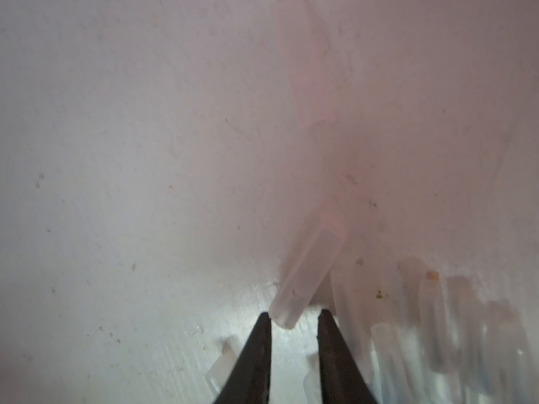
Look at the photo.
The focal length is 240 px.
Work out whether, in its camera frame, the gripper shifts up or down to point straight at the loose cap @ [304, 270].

Up from the camera's view.

